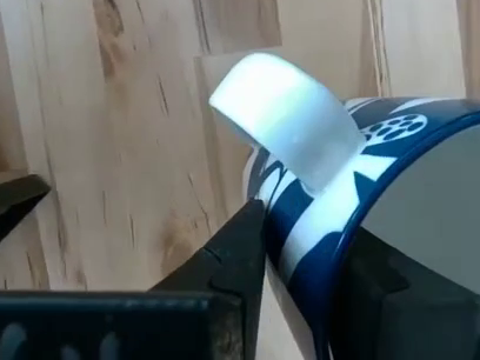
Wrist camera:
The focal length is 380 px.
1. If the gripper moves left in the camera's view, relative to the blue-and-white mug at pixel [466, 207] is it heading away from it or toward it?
away from it
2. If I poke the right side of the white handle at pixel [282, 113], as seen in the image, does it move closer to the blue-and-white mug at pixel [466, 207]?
no
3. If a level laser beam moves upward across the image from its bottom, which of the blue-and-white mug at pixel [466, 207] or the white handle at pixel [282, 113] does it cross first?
the blue-and-white mug
